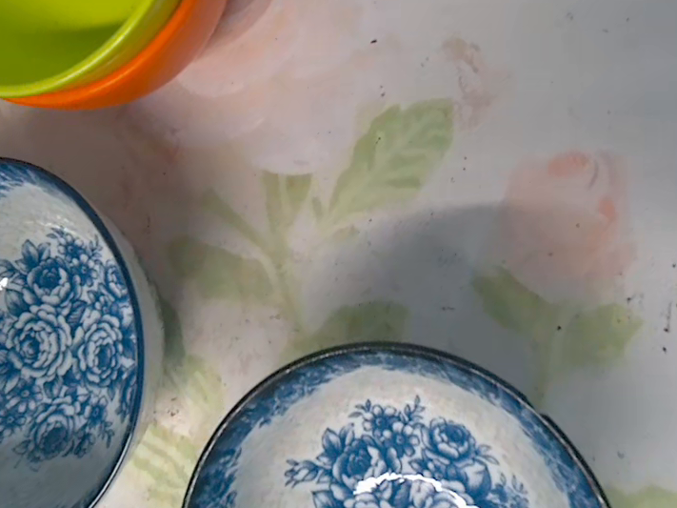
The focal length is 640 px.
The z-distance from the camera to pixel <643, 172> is 21.8 cm.
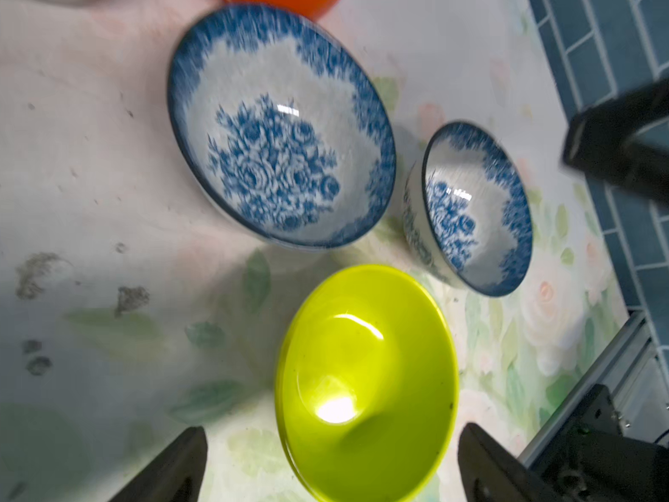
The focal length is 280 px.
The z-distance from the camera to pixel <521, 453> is 26.2 cm.
